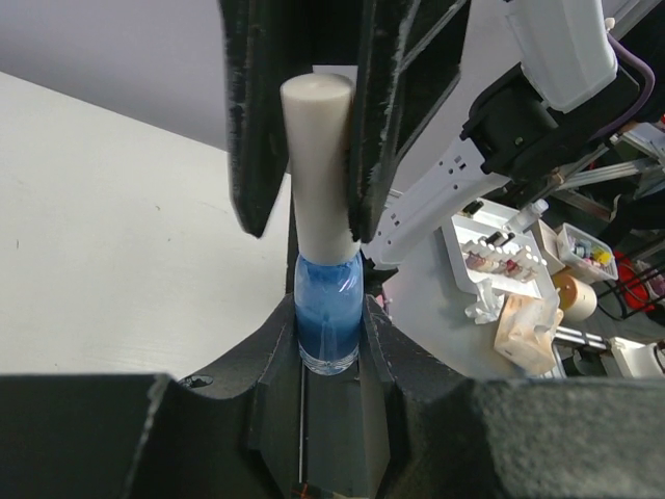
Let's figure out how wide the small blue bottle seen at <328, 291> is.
~19 millimetres
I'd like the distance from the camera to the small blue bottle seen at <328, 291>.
~109 millimetres
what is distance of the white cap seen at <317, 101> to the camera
~79 millimetres
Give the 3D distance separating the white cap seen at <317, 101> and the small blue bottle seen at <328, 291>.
~50 millimetres
